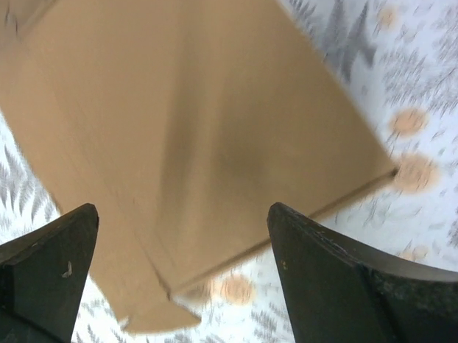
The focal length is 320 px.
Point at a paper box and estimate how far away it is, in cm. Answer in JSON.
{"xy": [186, 122], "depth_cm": 23.1}
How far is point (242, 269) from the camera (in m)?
0.290
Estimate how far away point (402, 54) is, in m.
0.236
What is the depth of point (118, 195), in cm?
25.4
